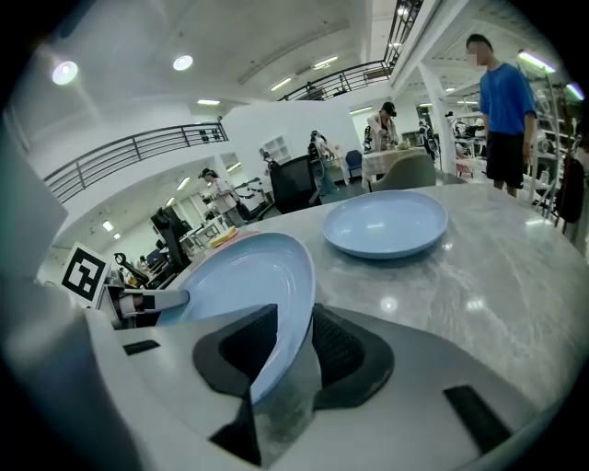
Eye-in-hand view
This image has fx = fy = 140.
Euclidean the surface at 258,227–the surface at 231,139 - 5.04m
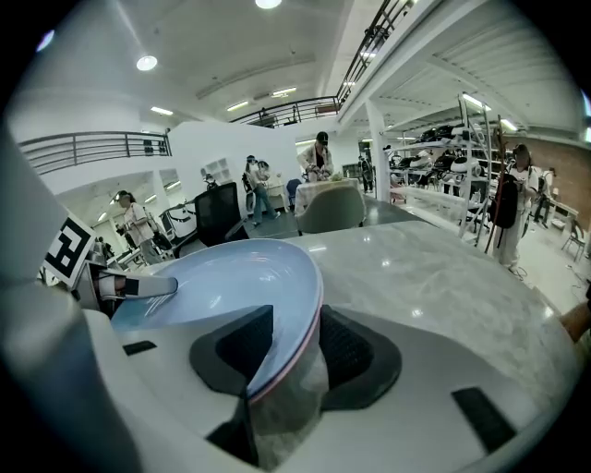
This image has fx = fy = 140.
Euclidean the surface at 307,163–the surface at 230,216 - 1.34m
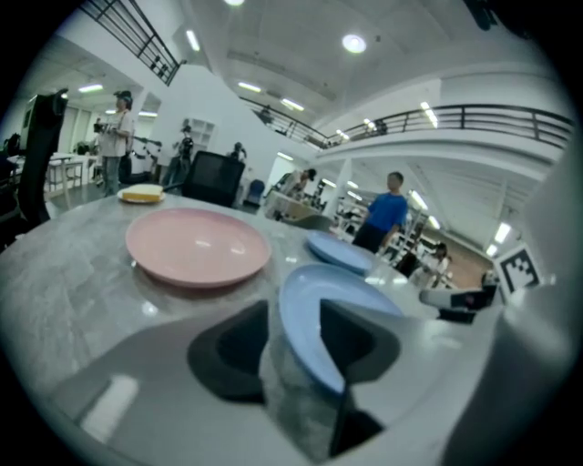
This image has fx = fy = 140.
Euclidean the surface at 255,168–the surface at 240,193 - 0.83m
